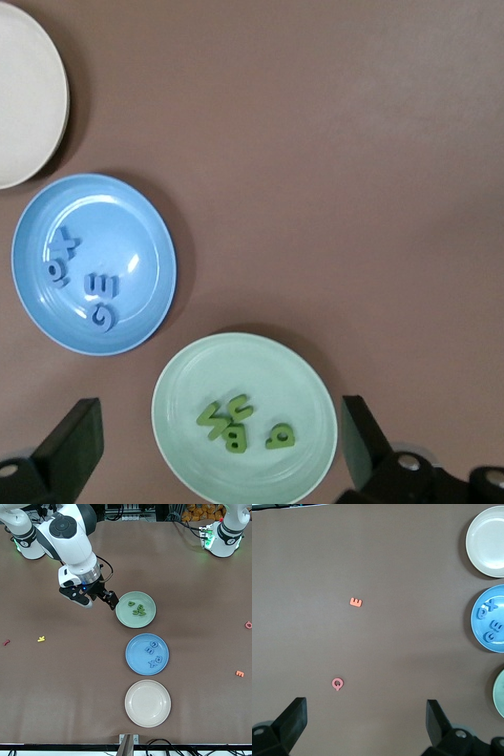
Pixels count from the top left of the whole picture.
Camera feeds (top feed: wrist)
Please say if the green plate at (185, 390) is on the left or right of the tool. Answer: left
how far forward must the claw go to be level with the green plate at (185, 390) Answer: 27.6 cm
